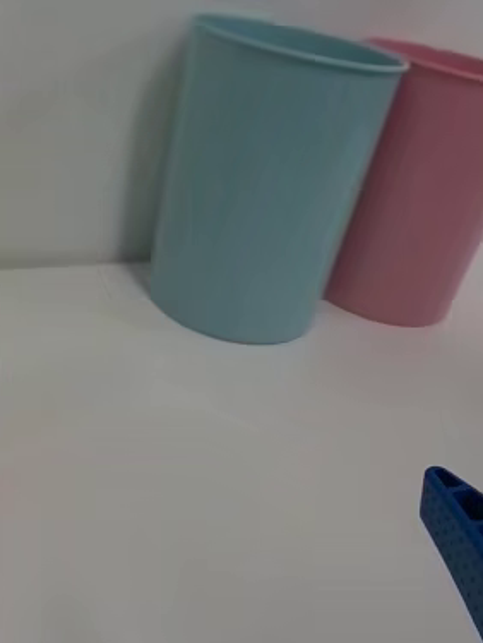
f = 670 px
what depth is pixel [23, 432] at
Use a full sentence.
Answer:
The image puts pixel [23, 432] at a depth of 39.0 cm.
nearer the camera? pixel [96, 100] or pixel [350, 595]
Use a full sentence.
Answer:
Of pixel [96, 100] and pixel [350, 595], the lower depth value goes to pixel [350, 595].
Could you estimate how far pixel [283, 247] is from the camera? Use a full sentence.
Answer:
The z-distance from the camera to pixel [283, 247] is 50.1 cm.
Is pixel [415, 0] further away from the camera than pixel [384, 559]? (yes/no)
Answer:
Yes
depth of pixel [391, 552]
Use a full sentence.
Answer:
The camera depth at pixel [391, 552] is 37.2 cm.
